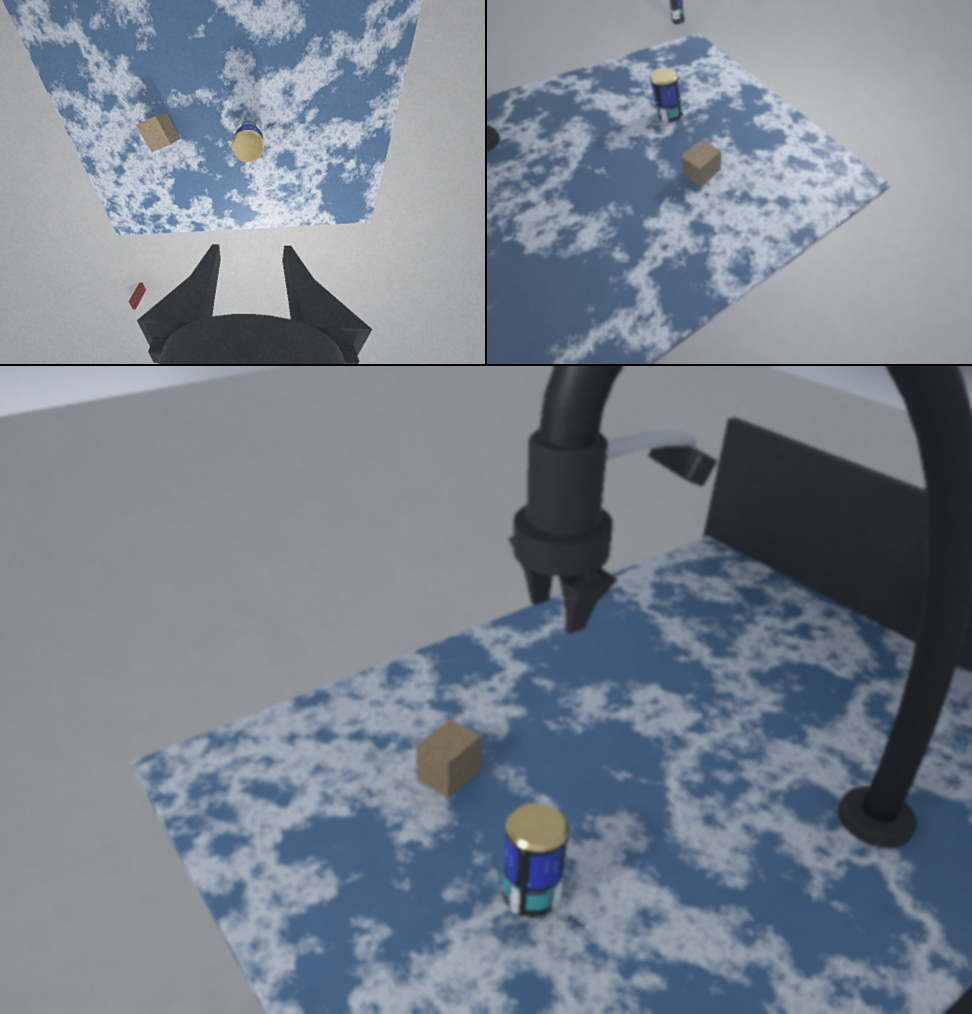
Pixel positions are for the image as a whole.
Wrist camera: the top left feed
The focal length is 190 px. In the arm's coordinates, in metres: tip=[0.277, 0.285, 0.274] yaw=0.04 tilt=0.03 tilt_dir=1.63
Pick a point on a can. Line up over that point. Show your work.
Can: pixel (248, 142)
Where the gripper would land: (251, 150)
Error right in the picture ≈ -0.005 m
Error up in the picture ≈ 0.014 m
Picture right, in the arm's axes = (cos(yaw), sin(yaw)) = (cos(0.04), sin(0.04)) = (0.999, 0.040)
Picture up, in the arm's axes = (-sin(yaw), cos(yaw)) = (-0.040, 0.999)
Move = error right × picture right + error up × picture up = -0.005 × (0.999, 0.040) + 0.014 × (-0.040, 0.999) = (-0.006, 0.014) m
Goal = tip + move = (0.277, 0.285) + (-0.006, 0.014) = (0.271, 0.299) m
Distance to move = √((-0.006)² + 0.014²) = 0.015 m
Already lined up (within 0.02 m)? 0.015 < 0.02, so yes
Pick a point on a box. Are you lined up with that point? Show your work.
Box: pixel (159, 131)
Where the gripper would land: (251, 150)
Error right in the picture ≈ -0.210 m
Error up in the picture ≈ 0.026 m
Picture right, in the arm's axes = (cos(yaw), sin(yaw)) = (cos(0.04), sin(0.04)) = (0.999, 0.040)
Picture up, in the arm's axes = (-sin(yaw), cos(yaw)) = (-0.040, 0.999)
Move = error right × picture right + error up × picture up = -0.210 × (0.999, 0.040) + 0.026 × (-0.040, 0.999) = (-0.211, 0.018) m
Goal = tip + move = (0.277, 0.285) + (-0.211, 0.018) = (0.066, 0.303) m
Distance to move = √((-0.211)² + 0.018²) = 0.212 m
Lined up (within 0.02 m)? 0.212 ≥ 0.02, so no
